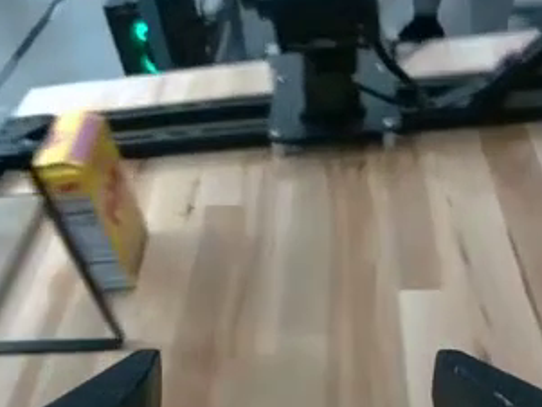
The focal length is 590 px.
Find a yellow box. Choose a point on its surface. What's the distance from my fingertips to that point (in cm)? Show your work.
Where the fingertips would meet: pixel (306, 378), depth ≈ 11.0 cm
Yellow box: pixel (78, 155), depth ≈ 41.1 cm
Ahead = object depth - fingertip depth = 41.1 - 11.0 = 30.1 cm
Right of the fingertips ≈ -13.3 cm
Down from the fingertips ≈ -10.4 cm
Straight-line distance = sqrt(ahead^2 + right^2 + down^2) = sqrt(30.1^2 + (-13.3)^2 + (-10.4)^2) = 34.5 cm
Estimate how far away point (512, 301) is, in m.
0.414
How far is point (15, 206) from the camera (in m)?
0.337
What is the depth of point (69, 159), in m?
0.407
